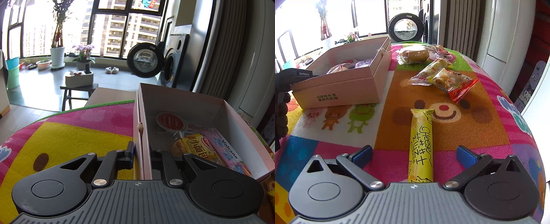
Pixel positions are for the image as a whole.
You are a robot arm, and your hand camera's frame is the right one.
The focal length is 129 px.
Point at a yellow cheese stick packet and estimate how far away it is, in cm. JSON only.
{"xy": [421, 144], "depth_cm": 13.6}
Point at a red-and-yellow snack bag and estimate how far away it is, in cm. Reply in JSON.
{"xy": [453, 82], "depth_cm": 21.0}
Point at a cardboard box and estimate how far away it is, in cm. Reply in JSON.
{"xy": [343, 93], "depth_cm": 19.2}
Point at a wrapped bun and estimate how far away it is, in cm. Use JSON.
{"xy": [414, 54], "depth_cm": 28.5}
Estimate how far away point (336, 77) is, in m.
0.169
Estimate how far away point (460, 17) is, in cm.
62.9
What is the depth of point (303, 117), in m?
0.196
